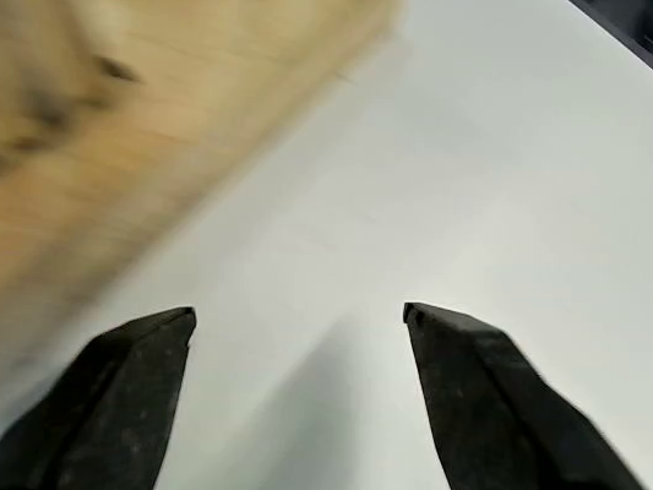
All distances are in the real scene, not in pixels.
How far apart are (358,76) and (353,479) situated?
0.594 feet

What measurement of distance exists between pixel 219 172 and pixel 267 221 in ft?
0.082

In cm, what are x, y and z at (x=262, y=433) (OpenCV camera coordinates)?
(-1.8, 5.3, 10.0)

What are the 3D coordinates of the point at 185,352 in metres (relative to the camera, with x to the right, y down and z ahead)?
(-0.035, 0.027, 0.090)

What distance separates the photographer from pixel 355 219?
0.499ft

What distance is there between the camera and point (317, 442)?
10.3cm

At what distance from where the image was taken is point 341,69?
195 millimetres

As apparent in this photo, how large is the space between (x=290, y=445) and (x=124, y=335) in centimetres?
5.7

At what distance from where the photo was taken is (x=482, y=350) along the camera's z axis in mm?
67

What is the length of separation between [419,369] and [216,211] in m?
0.088

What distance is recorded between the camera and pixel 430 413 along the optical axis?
0.086 metres

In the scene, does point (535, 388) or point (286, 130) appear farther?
point (286, 130)

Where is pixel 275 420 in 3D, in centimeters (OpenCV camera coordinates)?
(-1.5, 5.1, 10.3)

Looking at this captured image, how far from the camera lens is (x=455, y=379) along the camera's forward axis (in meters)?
0.074

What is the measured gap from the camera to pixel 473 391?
6.7cm

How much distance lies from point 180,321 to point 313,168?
9.3 cm

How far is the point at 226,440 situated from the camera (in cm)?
9.7

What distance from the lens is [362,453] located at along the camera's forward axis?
0.339ft

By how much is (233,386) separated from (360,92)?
0.503 feet
